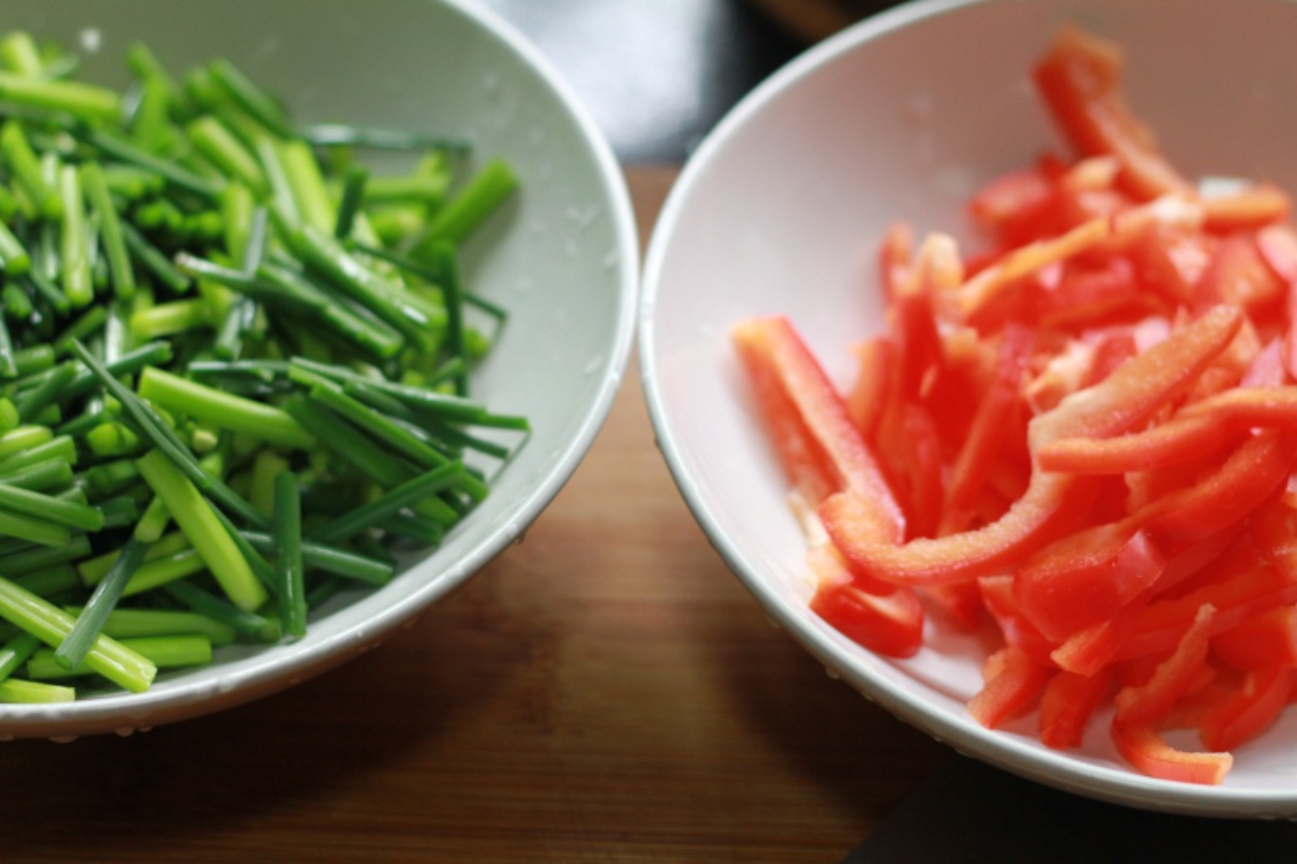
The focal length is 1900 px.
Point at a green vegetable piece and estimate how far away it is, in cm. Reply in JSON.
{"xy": [222, 409], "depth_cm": 29.8}
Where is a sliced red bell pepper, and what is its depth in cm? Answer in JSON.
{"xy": [1043, 488], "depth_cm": 28.9}
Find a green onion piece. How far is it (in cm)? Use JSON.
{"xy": [169, 441], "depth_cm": 29.0}
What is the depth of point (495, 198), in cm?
35.1
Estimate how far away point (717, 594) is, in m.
0.33
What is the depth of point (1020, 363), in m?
0.31
